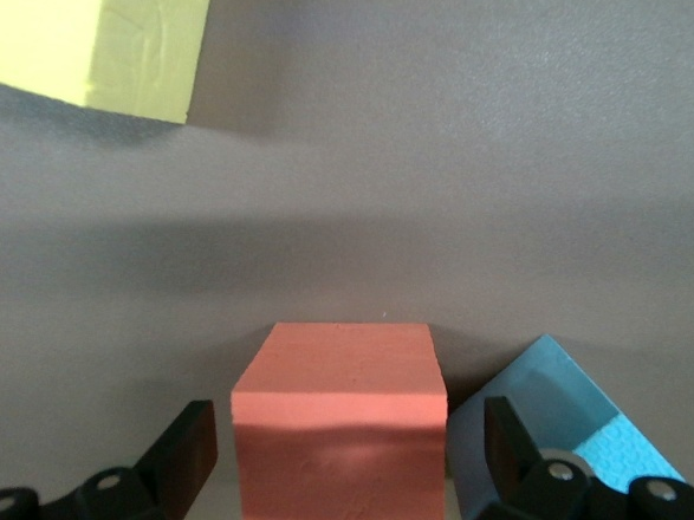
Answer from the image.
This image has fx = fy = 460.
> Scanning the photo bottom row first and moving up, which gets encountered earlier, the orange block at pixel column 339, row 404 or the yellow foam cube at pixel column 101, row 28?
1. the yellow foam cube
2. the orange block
2. the orange block
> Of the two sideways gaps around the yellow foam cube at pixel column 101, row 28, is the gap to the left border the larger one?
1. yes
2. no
2. no
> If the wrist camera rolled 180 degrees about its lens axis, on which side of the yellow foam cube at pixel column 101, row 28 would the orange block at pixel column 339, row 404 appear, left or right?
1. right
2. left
2. left
